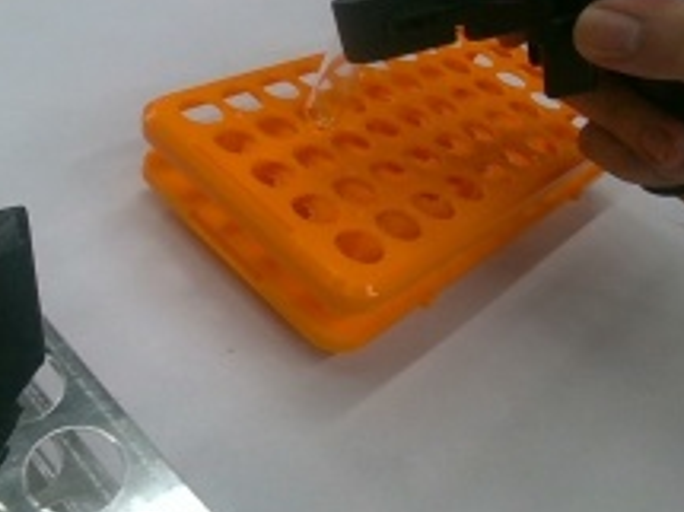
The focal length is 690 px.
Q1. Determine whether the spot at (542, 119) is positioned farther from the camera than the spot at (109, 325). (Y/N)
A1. Y

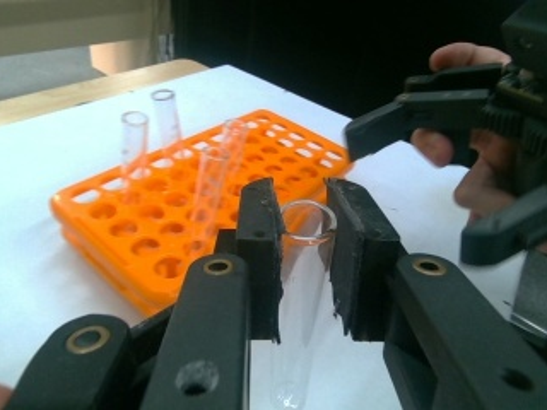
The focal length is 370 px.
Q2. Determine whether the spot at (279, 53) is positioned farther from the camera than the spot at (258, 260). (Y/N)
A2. Y

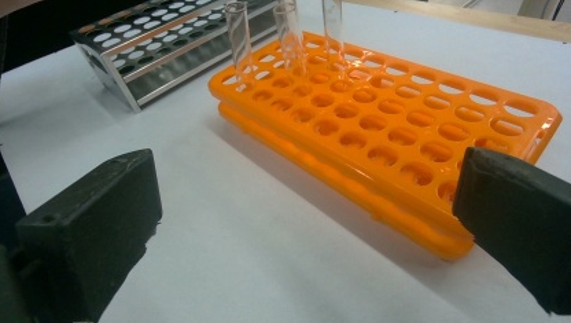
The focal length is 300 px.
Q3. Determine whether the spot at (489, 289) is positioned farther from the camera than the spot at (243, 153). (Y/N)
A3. N

